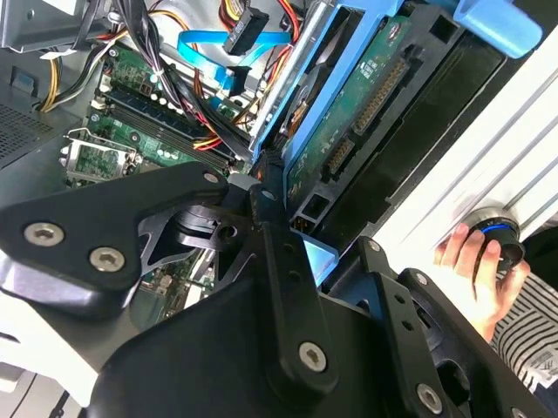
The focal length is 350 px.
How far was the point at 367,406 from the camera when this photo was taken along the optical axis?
0.066 meters

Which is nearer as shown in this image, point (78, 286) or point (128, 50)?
point (78, 286)

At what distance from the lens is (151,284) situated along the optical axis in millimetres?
442

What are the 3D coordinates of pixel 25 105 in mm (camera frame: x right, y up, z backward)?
(-251, 102, -342)

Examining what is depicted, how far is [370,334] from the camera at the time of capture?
0.085m

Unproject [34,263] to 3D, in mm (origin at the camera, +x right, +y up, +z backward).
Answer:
(-41, -9, -58)

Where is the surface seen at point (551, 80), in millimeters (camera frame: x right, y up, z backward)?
(278, 129, -347)

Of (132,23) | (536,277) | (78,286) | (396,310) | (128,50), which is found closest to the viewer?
(78,286)

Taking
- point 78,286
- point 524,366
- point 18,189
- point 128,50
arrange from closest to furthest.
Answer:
point 78,286
point 18,189
point 128,50
point 524,366

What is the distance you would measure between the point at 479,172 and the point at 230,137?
0.297 m

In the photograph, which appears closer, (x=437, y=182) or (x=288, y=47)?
(x=288, y=47)

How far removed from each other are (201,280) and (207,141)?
0.790ft

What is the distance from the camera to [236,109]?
35.5 cm

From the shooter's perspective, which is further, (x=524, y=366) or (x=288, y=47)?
(x=524, y=366)

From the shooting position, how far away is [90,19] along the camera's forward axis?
248 mm

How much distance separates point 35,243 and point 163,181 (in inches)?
1.53

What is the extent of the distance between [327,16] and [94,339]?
0.191m

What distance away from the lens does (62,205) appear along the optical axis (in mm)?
71

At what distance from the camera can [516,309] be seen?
26.50 inches

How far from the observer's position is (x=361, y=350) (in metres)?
0.078

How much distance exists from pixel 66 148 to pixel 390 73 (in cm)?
35.0

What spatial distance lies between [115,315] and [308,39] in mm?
184

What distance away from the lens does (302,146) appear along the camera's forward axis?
143 mm
